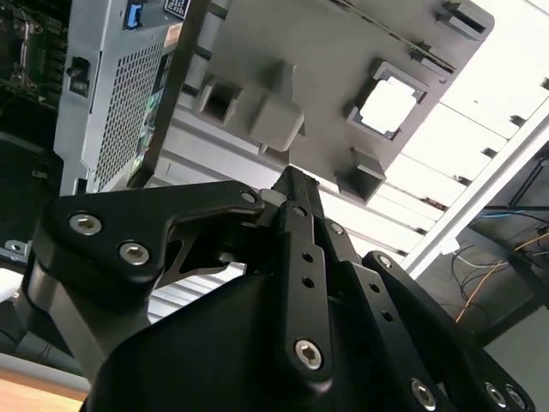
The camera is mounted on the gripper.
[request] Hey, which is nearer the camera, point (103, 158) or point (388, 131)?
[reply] point (103, 158)
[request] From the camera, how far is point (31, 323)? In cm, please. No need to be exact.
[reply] ~8cm
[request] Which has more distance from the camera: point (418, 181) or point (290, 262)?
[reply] point (418, 181)
